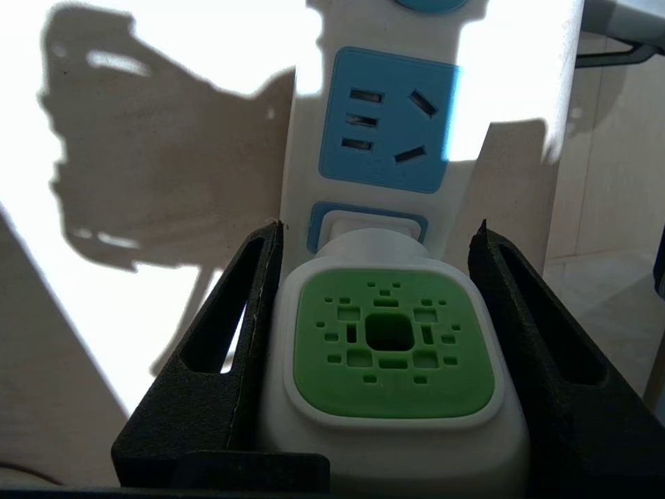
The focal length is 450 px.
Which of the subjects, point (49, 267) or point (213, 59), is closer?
point (213, 59)

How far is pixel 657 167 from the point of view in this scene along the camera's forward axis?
0.992 metres

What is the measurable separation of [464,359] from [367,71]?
0.078 m

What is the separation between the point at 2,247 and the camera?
0.171 meters

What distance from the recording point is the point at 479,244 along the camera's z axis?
110 millimetres

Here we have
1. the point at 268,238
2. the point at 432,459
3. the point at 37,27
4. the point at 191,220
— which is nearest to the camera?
the point at 432,459

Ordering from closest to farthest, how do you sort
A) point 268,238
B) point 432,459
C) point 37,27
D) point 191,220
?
point 432,459 < point 268,238 < point 37,27 < point 191,220

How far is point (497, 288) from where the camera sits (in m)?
0.095

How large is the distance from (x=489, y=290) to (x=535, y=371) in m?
0.027

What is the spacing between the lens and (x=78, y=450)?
0.243 meters

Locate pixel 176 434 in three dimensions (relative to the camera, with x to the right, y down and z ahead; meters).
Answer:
(-0.021, 0.026, 0.062)

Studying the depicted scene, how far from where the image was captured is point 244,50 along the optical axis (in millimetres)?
132

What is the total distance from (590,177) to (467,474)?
108.5 centimetres

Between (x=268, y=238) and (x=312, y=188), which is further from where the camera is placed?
(x=312, y=188)

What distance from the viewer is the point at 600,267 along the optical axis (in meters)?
1.106

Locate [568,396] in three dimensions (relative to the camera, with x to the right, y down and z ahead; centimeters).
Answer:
(3.6, 2.2, 6.7)

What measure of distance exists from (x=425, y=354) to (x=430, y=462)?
0.055 ft

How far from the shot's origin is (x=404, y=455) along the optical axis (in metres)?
0.064

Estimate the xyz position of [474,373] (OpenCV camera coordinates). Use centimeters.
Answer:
(2.3, 2.0, 7.1)

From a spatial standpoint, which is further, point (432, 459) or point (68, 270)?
point (68, 270)

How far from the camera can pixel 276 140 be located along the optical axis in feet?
0.487

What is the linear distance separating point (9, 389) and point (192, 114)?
17.2 centimetres

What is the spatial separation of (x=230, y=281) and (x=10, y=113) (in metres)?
0.106
